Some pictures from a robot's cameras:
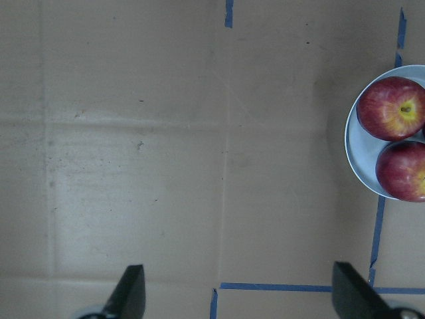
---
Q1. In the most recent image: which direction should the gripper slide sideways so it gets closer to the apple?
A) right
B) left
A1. A

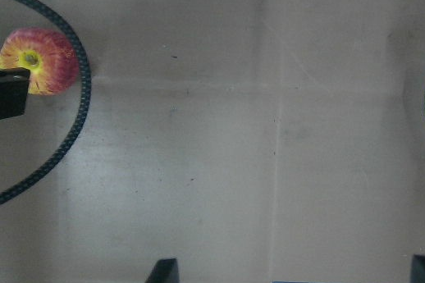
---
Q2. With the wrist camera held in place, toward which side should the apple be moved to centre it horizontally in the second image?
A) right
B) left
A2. A

